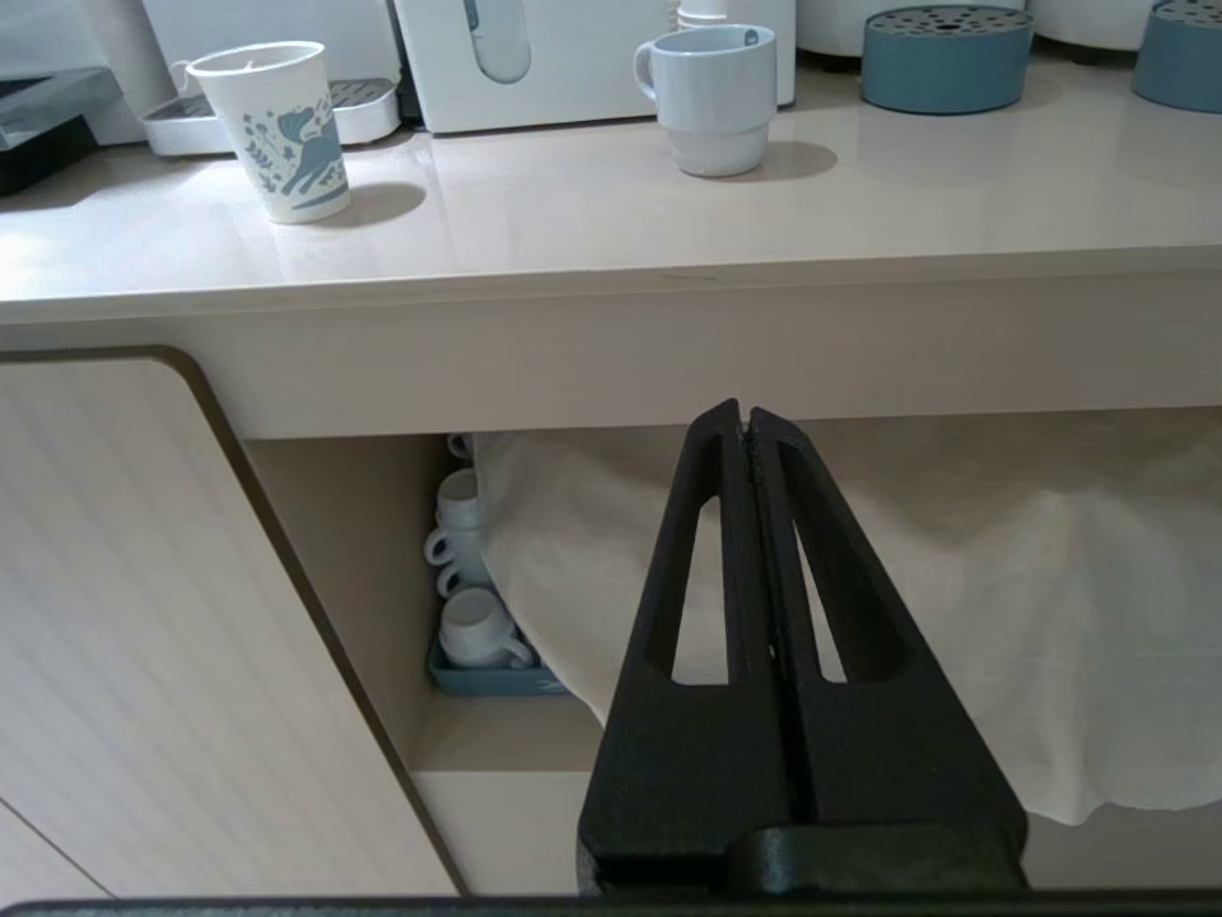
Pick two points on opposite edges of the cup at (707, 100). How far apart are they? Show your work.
Physical size ≈ 7.4 cm
Edges: (656, 103), (776, 98)
Size in the image = √((776 − 656)² + (103 − 98)²) = 120 px
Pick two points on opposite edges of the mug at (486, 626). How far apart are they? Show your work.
Physical size ≈ 7.5 cm
Edges: (486, 590), (486, 668)
Size in the image = 668 − 590 = 78 px
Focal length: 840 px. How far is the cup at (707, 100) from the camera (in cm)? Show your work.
Distance from the camera = focal length × physical size / size in the image = 840 × 7.4 / 120 = 51.8 cm
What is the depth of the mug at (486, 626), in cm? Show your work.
Distance from the camera = focal length × physical size / size in the image = 840 × 7.5 / 78 = 80.8 cm
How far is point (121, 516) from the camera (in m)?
0.556
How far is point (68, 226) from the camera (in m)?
0.550
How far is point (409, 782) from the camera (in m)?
0.771
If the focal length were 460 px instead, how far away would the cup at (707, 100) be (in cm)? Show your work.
Distance from the camera = focal length × physical size / size in the image = 460 × 7.4 / 120 = 28.4 cm
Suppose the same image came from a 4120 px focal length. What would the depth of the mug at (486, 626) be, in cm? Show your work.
Distance from the camera = focal length × physical size / size in the image = 4120 × 7.5 / 78 = 396.2 cm
